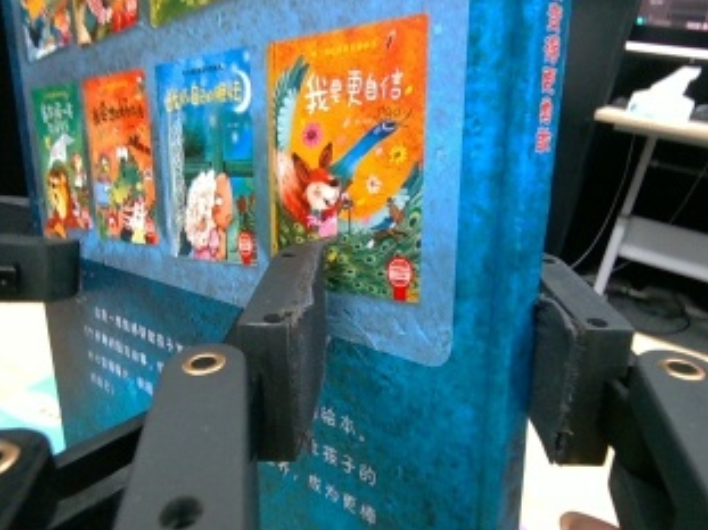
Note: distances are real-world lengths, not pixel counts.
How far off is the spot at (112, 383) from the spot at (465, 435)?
16.2 cm
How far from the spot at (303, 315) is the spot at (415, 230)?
2.4 cm
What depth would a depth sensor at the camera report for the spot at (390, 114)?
8.5 cm
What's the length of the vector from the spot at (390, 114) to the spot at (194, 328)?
9.7 cm
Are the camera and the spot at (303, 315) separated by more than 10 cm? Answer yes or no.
no
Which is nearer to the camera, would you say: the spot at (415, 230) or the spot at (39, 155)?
the spot at (415, 230)
